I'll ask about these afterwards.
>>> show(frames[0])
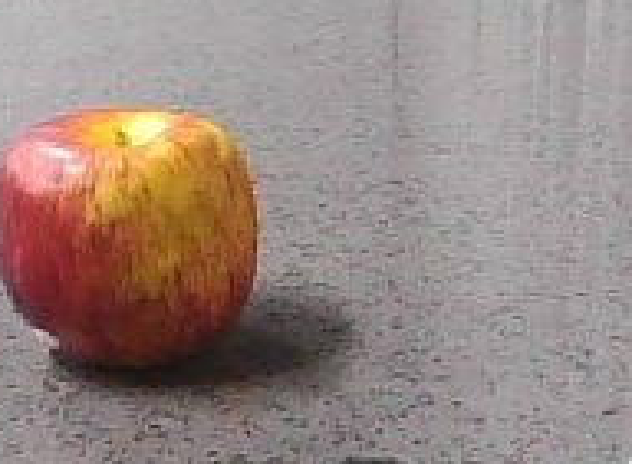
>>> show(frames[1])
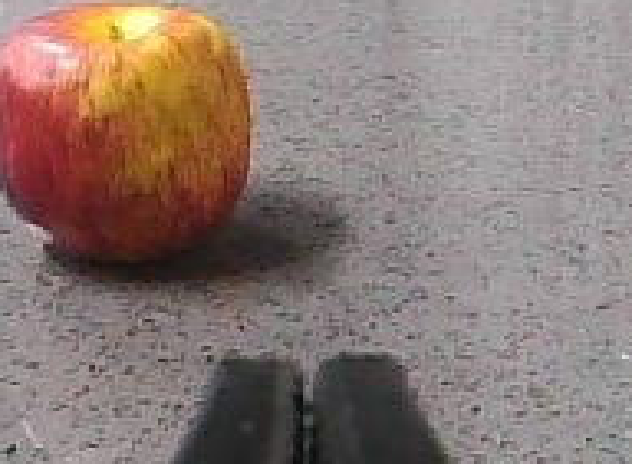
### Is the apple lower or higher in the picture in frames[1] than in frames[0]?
higher

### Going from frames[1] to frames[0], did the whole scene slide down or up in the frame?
down

